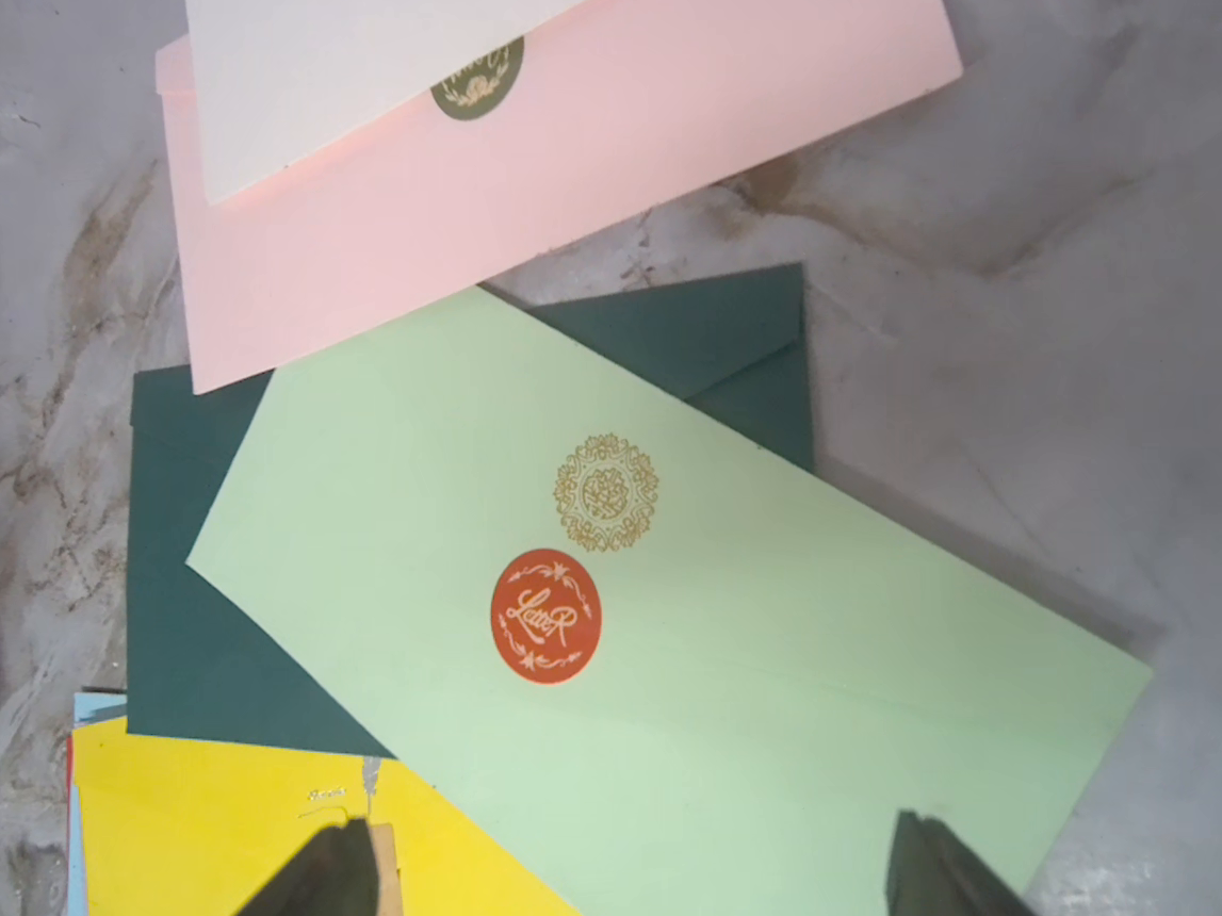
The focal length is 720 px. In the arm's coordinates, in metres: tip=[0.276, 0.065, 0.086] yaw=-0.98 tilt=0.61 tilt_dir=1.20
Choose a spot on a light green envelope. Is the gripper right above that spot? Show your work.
Light green envelope: pixel (675, 700)
Spot straight below the gripper: (759, 696)
Offset right in the image ≈ -0.020 m
Offset up in the image ≈ -0.002 m
Image right, in the arm's axes = (cos(yaw), sin(yaw)) = (cos(-0.98), sin(-0.98)) = (0.557, -0.830)
Image up, in the arm's axes = (-sin(yaw), cos(yaw)) = (0.830, 0.557)
Move = offset right × image right + offset up × image up = -0.020 × (0.557, -0.830) + (-0.002) × (0.830, 0.557) = (-0.013, 0.015) m
Goal = tip + move = (0.276, 0.065) + (-0.013, 0.015) = (0.263, 0.080) m
Length of the move = √((-0.013)² + 0.015²) = 0.01985 m
Lined up (within 0.02 m)? 0.01985 < 0.02, so yes
